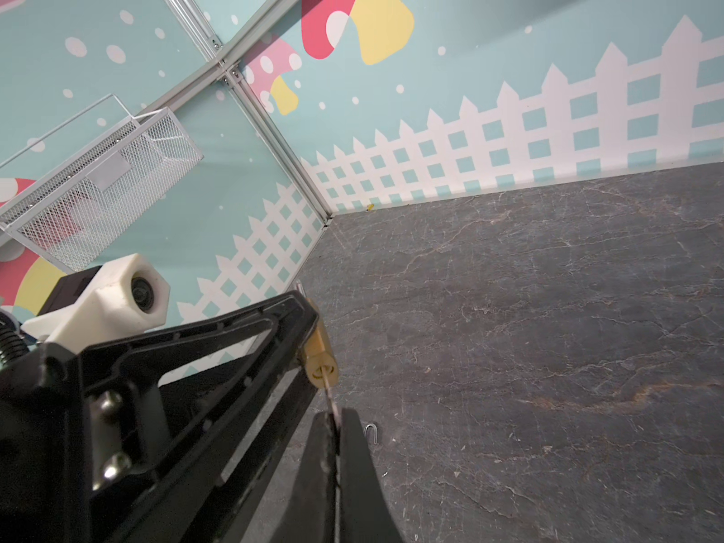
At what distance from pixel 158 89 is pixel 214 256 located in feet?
1.07

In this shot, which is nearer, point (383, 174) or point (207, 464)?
point (207, 464)

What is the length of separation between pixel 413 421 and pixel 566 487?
0.15 meters

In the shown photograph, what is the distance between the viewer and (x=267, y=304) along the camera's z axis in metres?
0.11

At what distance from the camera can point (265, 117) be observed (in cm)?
71.0

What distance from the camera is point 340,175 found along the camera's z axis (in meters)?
0.77

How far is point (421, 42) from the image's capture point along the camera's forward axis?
475 mm

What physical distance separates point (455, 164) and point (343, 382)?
1.424ft

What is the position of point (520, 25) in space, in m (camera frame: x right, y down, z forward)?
(0.211, -0.309, 0.415)

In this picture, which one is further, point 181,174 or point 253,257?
point 253,257

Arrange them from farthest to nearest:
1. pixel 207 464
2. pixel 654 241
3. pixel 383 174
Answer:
pixel 383 174
pixel 654 241
pixel 207 464

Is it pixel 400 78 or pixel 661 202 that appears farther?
pixel 400 78

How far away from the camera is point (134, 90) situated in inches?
20.51

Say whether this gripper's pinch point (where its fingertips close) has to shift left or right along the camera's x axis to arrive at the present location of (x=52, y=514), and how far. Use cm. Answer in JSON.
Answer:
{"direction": "left", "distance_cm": 6.4}

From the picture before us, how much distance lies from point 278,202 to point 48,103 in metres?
0.45

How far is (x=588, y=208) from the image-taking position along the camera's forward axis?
1.477 ft

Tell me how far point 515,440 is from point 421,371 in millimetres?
125

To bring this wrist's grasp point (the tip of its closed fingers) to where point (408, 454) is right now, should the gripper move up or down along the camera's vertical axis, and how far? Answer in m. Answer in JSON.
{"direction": "down", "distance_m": 0.148}

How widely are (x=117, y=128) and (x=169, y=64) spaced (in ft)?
0.58

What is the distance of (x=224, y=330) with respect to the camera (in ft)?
0.35

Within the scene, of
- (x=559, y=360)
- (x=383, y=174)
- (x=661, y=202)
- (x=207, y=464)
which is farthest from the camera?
(x=383, y=174)

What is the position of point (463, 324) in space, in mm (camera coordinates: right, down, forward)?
(137, 66, 431)

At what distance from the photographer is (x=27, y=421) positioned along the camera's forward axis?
0.08m

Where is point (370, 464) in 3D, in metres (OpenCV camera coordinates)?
(0.002, 0.042, 0.074)

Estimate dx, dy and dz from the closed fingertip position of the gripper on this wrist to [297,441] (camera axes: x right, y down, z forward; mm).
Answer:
(-84, 181, 343)

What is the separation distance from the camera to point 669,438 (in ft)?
0.91

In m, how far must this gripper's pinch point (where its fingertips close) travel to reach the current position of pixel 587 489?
0.30
